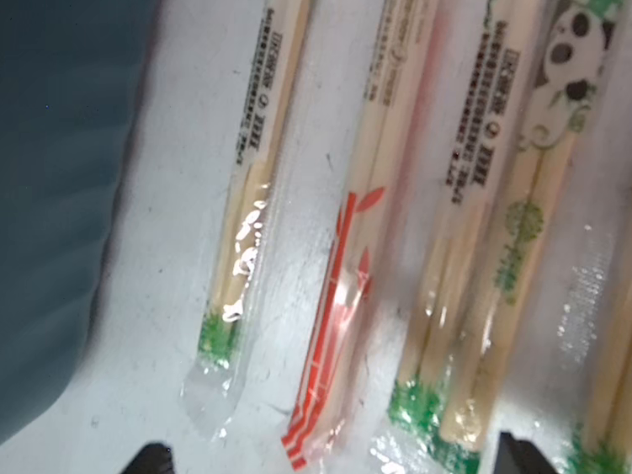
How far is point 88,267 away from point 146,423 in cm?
4.9

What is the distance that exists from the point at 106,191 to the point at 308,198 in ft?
0.181

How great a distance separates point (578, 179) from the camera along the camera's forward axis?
112 millimetres

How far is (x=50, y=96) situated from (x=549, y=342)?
0.115 m

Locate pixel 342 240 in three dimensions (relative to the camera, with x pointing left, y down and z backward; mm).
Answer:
(-6, 0, -135)

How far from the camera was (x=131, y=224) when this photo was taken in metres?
0.166

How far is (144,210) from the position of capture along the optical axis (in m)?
0.163

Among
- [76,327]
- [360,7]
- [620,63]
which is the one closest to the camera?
[620,63]

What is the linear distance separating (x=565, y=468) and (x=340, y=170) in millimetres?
78

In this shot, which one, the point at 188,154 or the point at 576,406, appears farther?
the point at 188,154

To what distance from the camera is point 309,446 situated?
0.151 m

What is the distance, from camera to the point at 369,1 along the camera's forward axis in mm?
124

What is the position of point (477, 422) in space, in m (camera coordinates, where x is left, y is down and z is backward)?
(-0.036, 0.038, -0.131)

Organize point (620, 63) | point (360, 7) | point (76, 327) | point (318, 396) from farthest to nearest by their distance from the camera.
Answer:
1. point (76, 327)
2. point (318, 396)
3. point (360, 7)
4. point (620, 63)

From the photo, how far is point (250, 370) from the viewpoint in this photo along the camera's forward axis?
15.9 centimetres

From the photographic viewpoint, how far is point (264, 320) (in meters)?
0.153

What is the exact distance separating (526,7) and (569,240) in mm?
45

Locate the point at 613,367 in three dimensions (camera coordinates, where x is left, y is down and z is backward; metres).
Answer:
(-0.060, 0.024, -0.115)

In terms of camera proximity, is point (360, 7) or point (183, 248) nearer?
point (360, 7)

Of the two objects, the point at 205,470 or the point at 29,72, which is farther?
the point at 205,470

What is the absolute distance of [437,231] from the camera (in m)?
0.126

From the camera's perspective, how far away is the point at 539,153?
0.112m

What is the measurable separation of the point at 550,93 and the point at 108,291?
13.4 centimetres
